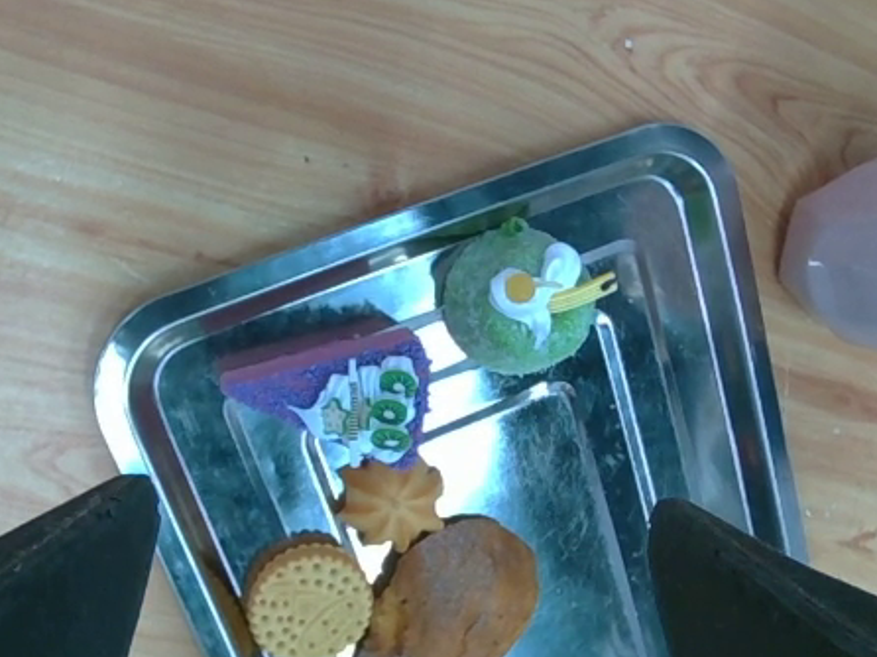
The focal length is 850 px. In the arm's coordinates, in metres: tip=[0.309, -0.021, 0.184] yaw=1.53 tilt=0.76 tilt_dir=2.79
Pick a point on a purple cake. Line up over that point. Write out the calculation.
Purple cake: at (339, 382)
Spot straight below the gripper: (288, 390)
Offset right in the picture ≈ 0.016 m
Offset up in the picture ≈ 0.003 m
Picture right, in the arm's axes = (cos(yaw), sin(yaw)) = (cos(1.53), sin(1.53)) = (0.041, 0.999)
Picture up, in the arm's axes = (-sin(yaw), cos(yaw)) = (-0.999, 0.041)
Move = offset right * picture right + offset up * picture up = 0.016 * (0.041, 0.999) + 0.003 * (-0.999, 0.041) = (-0.002, 0.016) m
New position = tip + move = (0.309, -0.021) + (-0.002, 0.016) = (0.307, -0.005) m
Distance to move = sqrt((-0.002)^2 + 0.016^2) = 0.016 m
Lined up already (within 0.02 m)? 0.016 < 0.02, so yes
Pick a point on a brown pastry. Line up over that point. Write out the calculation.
Brown pastry: at (461, 597)
Spot straight below the gripper: (288, 390)
Offset right in the picture ≈ 0.067 m
Offset up in the picture ≈ -0.083 m
Picture right, in the arm's axes = (cos(yaw), sin(yaw)) = (cos(1.53), sin(1.53)) = (0.041, 0.999)
Picture up, in the arm's axes = (-sin(yaw), cos(yaw)) = (-0.999, 0.041)
Move = offset right * picture right + offset up * picture up = 0.067 * (0.041, 0.999) + (-0.083) * (-0.999, 0.041) = (0.086, 0.064) m
New position = tip + move = (0.309, -0.021) + (0.086, 0.064) = (0.395, 0.043) m
Distance to move = sqrt(0.086^2 + 0.064^2) = 0.107 m
Lined up already (within 0.02 m)? 0.107 >= 0.02, so no
